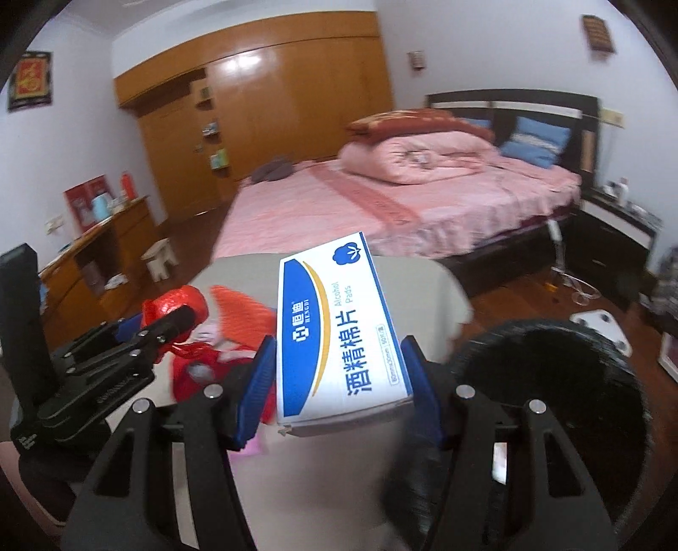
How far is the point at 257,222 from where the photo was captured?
1023 millimetres

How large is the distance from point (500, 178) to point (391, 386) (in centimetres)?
136.2

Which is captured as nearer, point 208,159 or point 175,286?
point 175,286

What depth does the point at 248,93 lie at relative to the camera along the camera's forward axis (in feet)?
7.909

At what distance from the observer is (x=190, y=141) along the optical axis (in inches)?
113.30

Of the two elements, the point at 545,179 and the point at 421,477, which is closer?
the point at 421,477

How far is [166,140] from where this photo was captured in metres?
2.747

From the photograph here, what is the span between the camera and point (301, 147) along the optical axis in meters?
2.972

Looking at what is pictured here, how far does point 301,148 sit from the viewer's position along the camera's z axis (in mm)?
2981

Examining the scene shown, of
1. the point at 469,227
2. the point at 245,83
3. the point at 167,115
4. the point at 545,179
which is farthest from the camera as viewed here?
the point at 167,115

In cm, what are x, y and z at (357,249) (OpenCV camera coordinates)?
(1.0, -1.6, 14.3)

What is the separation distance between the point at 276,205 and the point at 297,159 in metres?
2.218

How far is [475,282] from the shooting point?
1009mm

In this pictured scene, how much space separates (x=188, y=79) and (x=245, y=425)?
13.011ft

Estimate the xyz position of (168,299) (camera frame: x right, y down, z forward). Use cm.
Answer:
(-13.3, 1.7, 17.0)

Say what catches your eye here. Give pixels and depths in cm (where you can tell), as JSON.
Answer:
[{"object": "black bin", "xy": [551, 394]}, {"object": "red bag", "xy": [178, 303], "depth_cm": 16.9}]

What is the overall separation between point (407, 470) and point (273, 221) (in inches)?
38.02

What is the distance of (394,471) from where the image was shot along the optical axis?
7.10 inches
